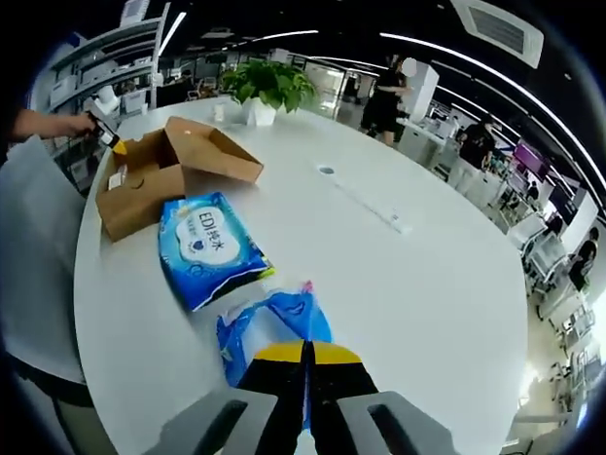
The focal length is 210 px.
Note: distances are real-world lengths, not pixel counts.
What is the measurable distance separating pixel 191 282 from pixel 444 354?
33.3cm

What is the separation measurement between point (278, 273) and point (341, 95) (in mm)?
6677

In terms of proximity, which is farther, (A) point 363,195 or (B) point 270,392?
(A) point 363,195

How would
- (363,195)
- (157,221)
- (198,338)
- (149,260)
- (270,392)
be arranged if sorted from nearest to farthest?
(270,392), (198,338), (149,260), (157,221), (363,195)

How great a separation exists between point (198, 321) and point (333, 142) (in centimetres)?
72.6

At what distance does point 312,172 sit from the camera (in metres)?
0.49

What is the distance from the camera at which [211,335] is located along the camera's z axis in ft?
0.59

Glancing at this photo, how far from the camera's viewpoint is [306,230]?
332 mm

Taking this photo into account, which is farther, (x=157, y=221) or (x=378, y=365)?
(x=157, y=221)

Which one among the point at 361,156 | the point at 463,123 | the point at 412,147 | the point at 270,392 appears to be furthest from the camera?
the point at 463,123

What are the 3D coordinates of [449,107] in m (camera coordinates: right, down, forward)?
(4.137, -3.559, 4.035)

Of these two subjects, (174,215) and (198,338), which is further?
(174,215)

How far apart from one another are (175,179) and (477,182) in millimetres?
2979

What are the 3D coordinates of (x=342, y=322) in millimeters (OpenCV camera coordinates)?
(47, 112, 221)

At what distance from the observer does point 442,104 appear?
414.8 centimetres

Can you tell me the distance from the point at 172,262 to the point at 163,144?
38.7 centimetres

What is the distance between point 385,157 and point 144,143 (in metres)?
0.83

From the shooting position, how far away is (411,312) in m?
0.24

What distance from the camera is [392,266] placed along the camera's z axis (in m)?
0.30

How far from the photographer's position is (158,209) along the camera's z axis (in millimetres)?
272

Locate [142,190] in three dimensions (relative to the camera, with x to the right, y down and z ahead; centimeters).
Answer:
(-23.8, -6.0, 23.5)

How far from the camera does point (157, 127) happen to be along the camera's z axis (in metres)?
0.69

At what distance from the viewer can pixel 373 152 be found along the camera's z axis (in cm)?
75.9
